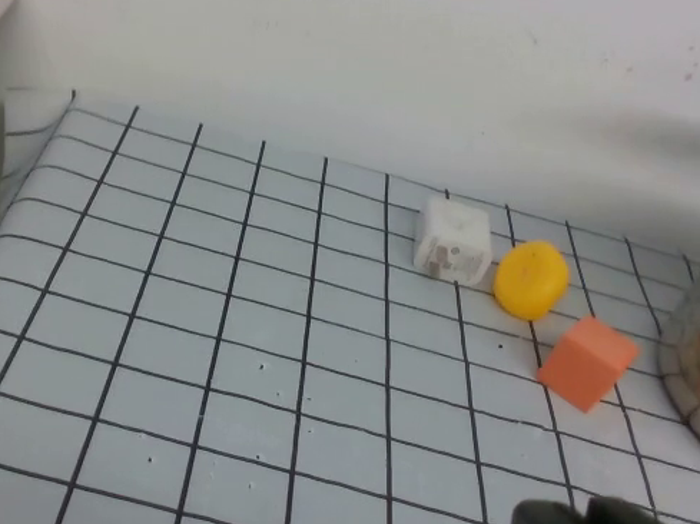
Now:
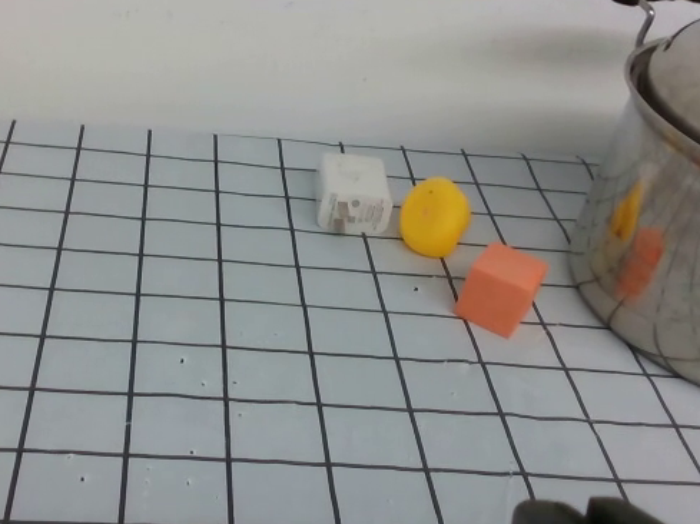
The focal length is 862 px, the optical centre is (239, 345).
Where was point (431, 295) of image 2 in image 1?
[515, 355]
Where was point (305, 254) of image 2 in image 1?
[396, 290]
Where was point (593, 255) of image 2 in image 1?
[684, 349]
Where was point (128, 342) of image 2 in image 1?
[212, 339]
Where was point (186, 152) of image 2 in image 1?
[296, 169]
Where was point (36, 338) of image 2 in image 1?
[126, 316]
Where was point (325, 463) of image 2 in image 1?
[386, 496]
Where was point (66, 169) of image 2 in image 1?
[179, 162]
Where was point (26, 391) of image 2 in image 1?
[109, 365]
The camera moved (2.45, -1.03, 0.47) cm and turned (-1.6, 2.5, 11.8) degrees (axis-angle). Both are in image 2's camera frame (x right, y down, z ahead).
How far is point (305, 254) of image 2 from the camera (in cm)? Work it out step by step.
Match in image 1: (396, 290)
Lens distortion: small
With the camera's turn undone = (396, 290) rotated by (1.6, -2.5, -11.8) degrees = (341, 239)
Disparity in x = 341 - 305 = 36 px
Pixels from centre = 341 - 239 = 102 px
Depth = (focal length · move right - pixels from centre · move ahead) / disparity = (862 · 2.45 - 102 · 0.47) / 36 = (2111.9 - 47.94) / 36 = 2063.96 / 36 = 57.3 cm
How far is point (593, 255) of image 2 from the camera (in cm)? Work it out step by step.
Match in image 1: (684, 349)
Lens distortion: small
With the camera's turn undone = (684, 349) rotated by (1.6, -2.5, -11.8) degrees = (628, 240)
Disparity in x = 628 - 593 = 35 px
Pixels from centre = 628 - 239 = 389 px
Depth = (focal length · move right - pixels from centre · move ahead) / disparity = (862 · 2.45 - 389 · 0.47) / 35 = (2111.9 - 182.83) / 35 = 1929.07 / 35 = 55.1 cm
